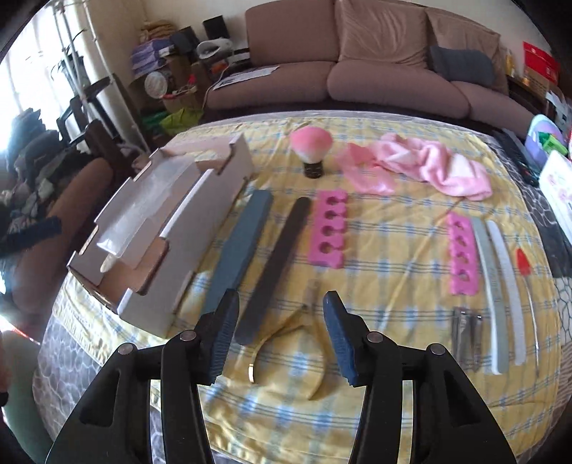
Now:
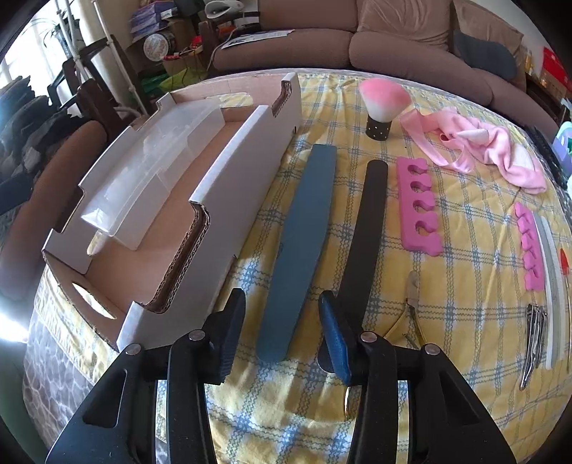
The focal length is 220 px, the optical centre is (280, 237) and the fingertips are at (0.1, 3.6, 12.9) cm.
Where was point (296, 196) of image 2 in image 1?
[233, 231]
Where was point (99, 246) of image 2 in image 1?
[110, 266]
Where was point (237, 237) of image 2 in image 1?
[193, 259]
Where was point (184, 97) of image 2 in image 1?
[169, 152]
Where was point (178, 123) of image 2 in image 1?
[165, 175]
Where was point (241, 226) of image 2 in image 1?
[196, 251]
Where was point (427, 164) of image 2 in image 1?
[349, 192]
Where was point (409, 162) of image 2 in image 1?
[329, 194]
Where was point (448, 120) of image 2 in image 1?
[378, 148]
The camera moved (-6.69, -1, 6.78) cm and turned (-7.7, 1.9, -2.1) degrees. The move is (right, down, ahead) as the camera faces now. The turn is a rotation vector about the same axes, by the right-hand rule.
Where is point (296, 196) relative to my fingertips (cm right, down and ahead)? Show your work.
Same point in image 1: (233, 231)
Lens distortion: small
Corrected for the turn = (233, 231) rotated by (7.7, -1.9, 2.1) degrees = (225, 199)
Disparity in x = 225 - 296 = -71 px
Pixels from centre = 225 - 280 = -55 px
Depth = (focal length · move right - pixels from centre · move ahead) / disparity = (220 · (-6.69) - (-55) · 6.78) / (-71) = (-1471.8 - (-372.9)) / (-71) = -1098.9 / (-71) = 15.5 cm
Right of the camera = (x - centre x) · depth / focal length = (296 - 280) · 15.5 / 220 = 1.1 cm
Down from the camera = (y - centre y) · depth / focal length = (196 - 237) · 15.5 / 220 = -2.9 cm
From the fingertips = (right, down, depth) - fingertips = (1.1, -2.9, 15.5) - (0.1, 3.6, 12.9) = (1.0, -6.5, 2.6) cm
Would the fingertips close on that exact spot? no
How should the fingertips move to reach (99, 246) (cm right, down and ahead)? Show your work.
Same point in image 1: (110, 266)
Lens distortion: too large to triangulate
Estimated depth ≈ 17.8 cm
Right of the camera ≈ -19.5 cm
Down from the camera ≈ 1.0 cm
From the fingertips = (right, down, depth) - fingertips = (-19.5, 1.0, 17.8) - (0.1, 3.6, 12.9) = (-19.6, -2.6, 4.9) cm
Would the fingertips close on that exact spot? no
